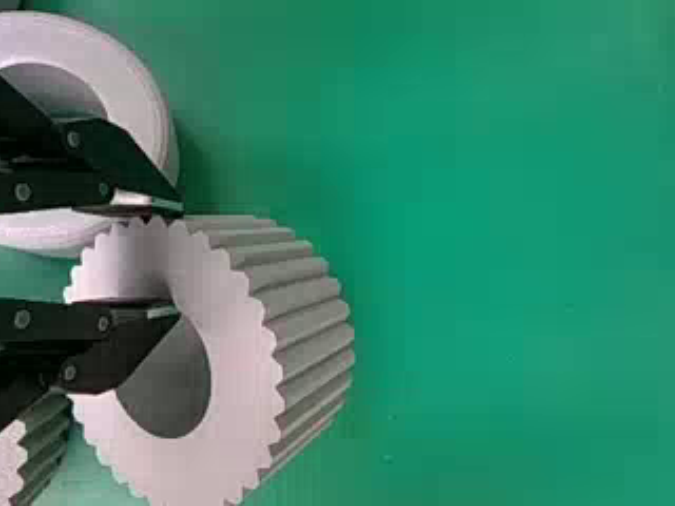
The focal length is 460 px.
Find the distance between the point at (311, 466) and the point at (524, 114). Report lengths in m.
0.265 m
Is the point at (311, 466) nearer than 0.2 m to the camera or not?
No
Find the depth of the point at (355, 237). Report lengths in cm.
27.1 cm
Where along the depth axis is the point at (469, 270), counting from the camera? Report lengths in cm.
28.8 cm
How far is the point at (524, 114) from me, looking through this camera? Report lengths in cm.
30.9 cm
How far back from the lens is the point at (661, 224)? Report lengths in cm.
33.2 cm
